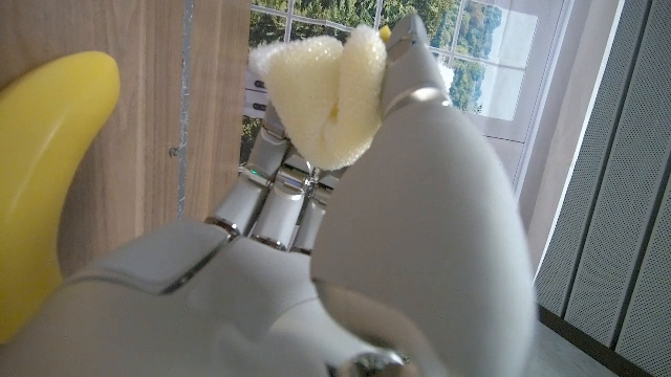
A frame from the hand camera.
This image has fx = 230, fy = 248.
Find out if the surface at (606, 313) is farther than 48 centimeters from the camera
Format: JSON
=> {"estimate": true}
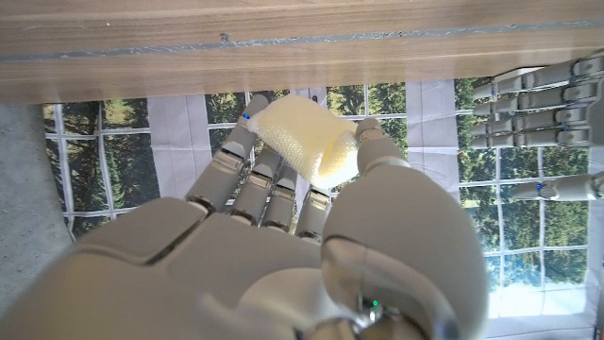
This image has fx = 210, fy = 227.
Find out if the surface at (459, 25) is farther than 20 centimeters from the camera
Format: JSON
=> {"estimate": true}
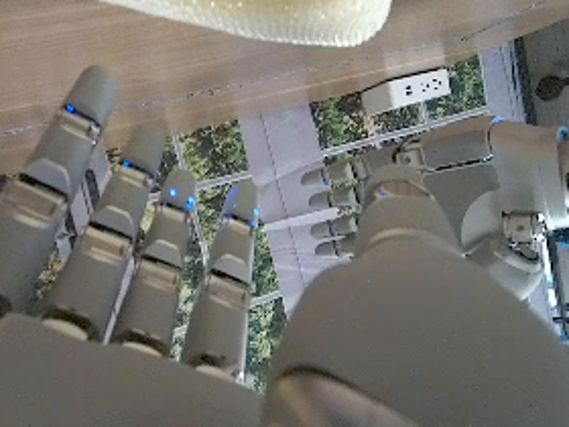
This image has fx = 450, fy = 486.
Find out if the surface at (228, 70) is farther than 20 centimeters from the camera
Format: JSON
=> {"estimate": true}
